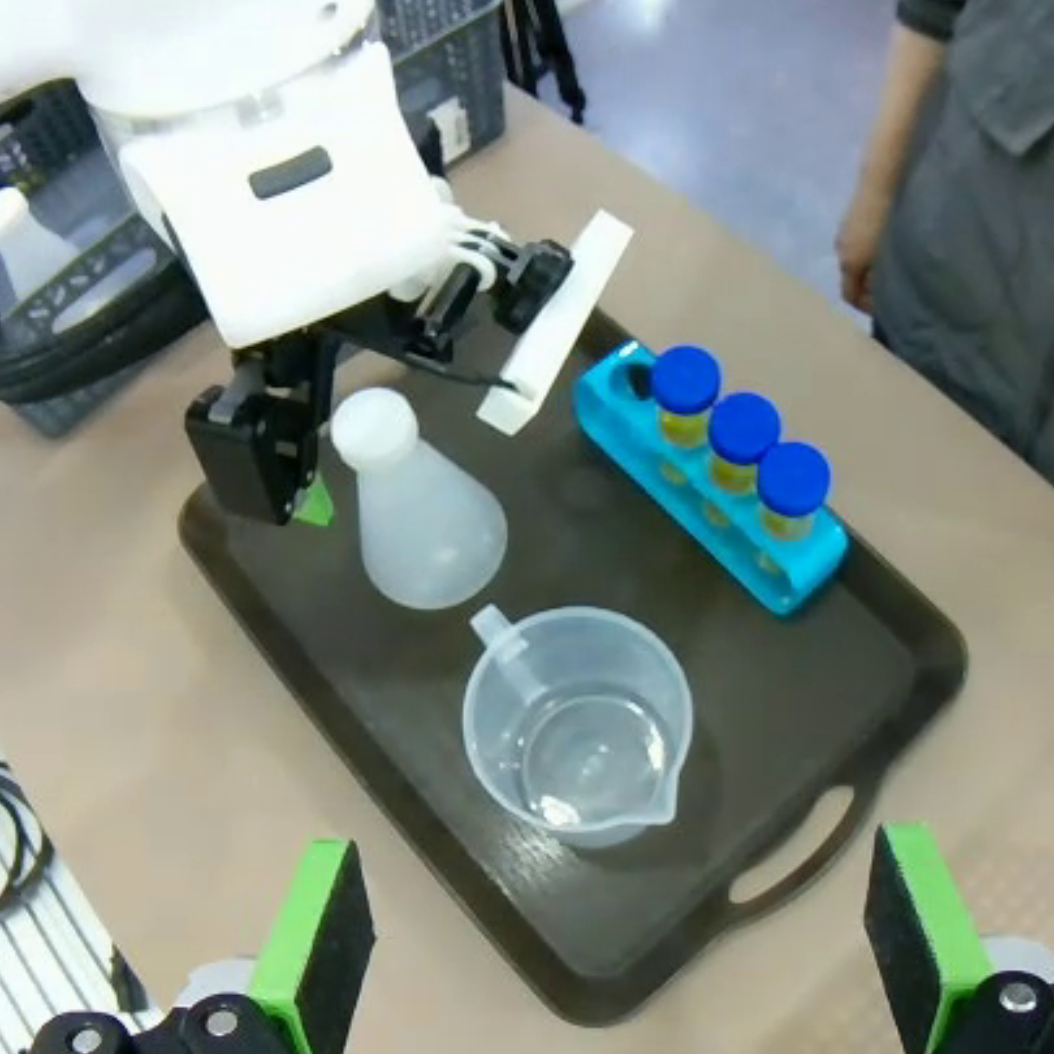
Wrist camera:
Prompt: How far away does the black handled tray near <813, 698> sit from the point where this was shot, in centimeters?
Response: 49.7 cm

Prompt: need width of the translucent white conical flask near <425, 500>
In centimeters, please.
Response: 6.1 cm

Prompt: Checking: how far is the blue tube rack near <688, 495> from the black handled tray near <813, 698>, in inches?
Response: 5.1 in

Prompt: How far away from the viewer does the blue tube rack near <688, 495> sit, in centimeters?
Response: 51.9 cm

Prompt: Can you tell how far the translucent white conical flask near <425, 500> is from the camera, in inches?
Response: 17.8 in

